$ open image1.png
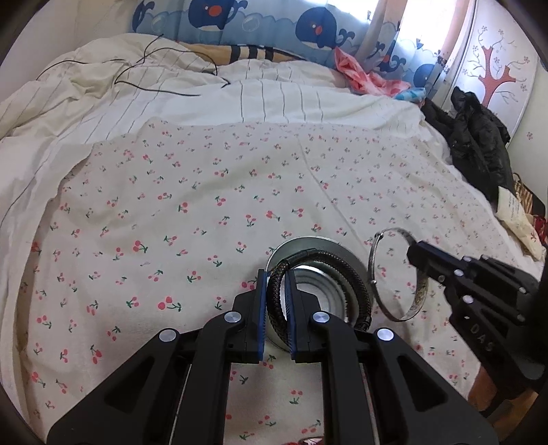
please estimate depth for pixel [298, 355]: 6.7 cm.
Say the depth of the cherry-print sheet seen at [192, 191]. 24.2 cm.
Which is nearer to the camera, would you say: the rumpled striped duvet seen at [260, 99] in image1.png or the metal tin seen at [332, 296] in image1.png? The metal tin.
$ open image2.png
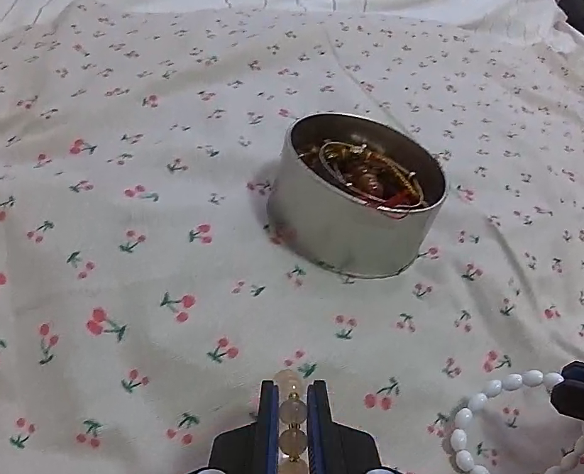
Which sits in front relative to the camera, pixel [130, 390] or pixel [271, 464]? Pixel [271, 464].
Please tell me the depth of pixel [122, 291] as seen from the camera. 18.6 cm.
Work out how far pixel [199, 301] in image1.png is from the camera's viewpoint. 16.1 cm.
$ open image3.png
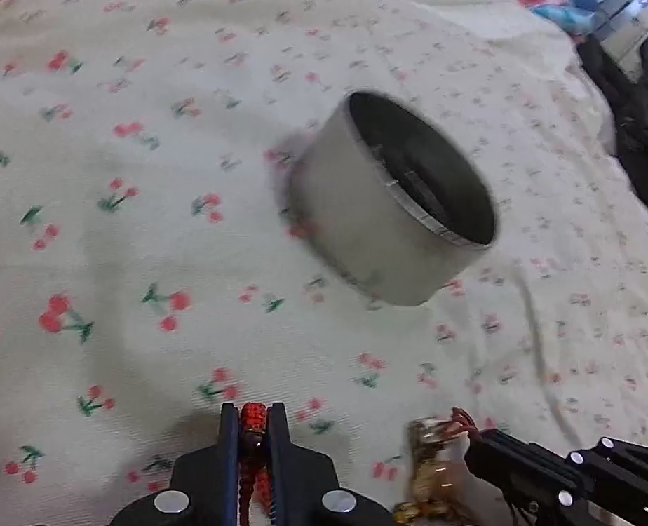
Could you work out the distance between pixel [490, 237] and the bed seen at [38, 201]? 18.7 cm.
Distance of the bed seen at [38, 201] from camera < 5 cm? No.
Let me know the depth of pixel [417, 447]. 15.7 cm.
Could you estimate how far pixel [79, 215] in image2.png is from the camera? 19.8 cm.
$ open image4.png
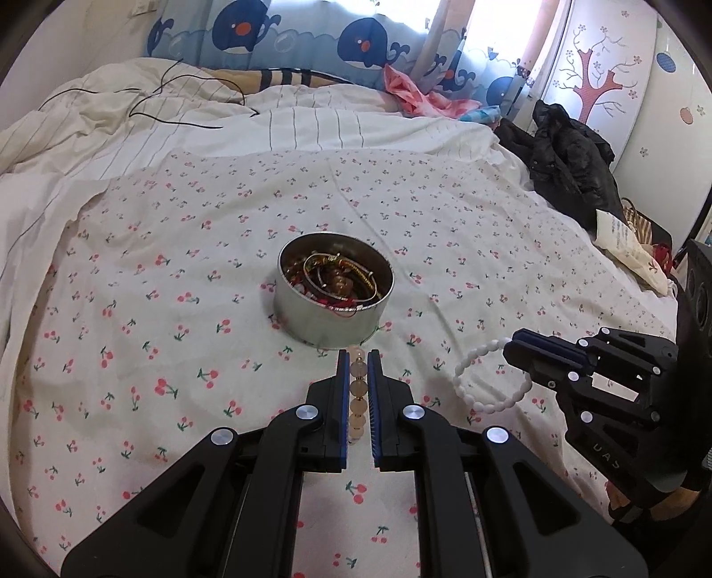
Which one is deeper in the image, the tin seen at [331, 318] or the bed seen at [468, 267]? The bed.
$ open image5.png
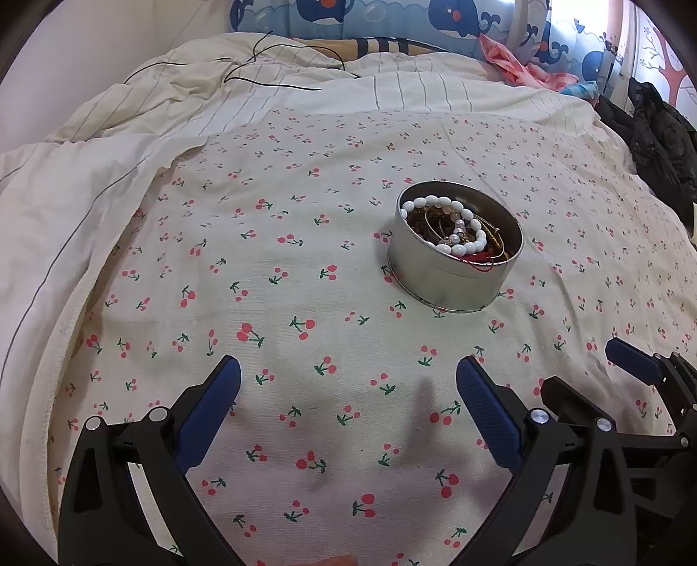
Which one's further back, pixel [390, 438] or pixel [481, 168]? Pixel [481, 168].
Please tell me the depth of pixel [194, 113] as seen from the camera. 46.3 cm.
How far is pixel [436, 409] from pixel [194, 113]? 70.6 cm.
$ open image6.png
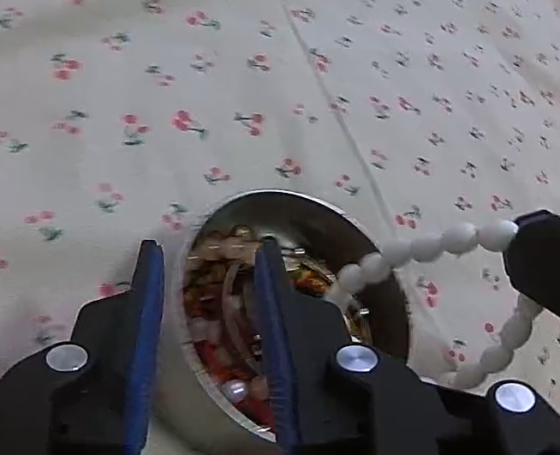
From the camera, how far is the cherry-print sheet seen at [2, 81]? 20.2 cm.
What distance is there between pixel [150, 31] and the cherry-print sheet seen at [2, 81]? 8.8 cm.
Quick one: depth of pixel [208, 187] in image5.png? 27.4 cm.
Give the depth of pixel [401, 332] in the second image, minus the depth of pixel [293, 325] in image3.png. 5.4 cm.
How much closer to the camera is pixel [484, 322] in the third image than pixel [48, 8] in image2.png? 18.9 cm.
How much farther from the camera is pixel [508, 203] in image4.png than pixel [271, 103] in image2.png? 20.6 cm.
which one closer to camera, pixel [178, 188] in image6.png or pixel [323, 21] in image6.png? Pixel [178, 188] in image6.png.
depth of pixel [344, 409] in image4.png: 8.3 cm.
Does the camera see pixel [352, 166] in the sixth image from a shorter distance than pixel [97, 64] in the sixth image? No.
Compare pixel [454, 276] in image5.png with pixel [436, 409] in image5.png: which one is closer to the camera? Pixel [436, 409] in image5.png.
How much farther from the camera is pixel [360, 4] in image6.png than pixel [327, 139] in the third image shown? 18.5 cm.
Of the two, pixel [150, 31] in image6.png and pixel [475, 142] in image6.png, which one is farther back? Pixel [475, 142] in image6.png.
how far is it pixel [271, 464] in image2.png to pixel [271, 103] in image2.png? 29.9 cm.
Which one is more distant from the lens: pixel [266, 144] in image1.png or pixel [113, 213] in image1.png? Pixel [266, 144] in image1.png.
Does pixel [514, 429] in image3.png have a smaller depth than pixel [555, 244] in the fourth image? Yes.
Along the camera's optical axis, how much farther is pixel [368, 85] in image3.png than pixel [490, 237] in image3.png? 10.5 cm.
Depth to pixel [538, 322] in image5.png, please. 15.9 cm.
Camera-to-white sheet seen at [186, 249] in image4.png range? 24.8 cm.
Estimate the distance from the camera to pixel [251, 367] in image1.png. 13.8 cm.
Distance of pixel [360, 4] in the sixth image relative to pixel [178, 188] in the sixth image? 22.6 cm.
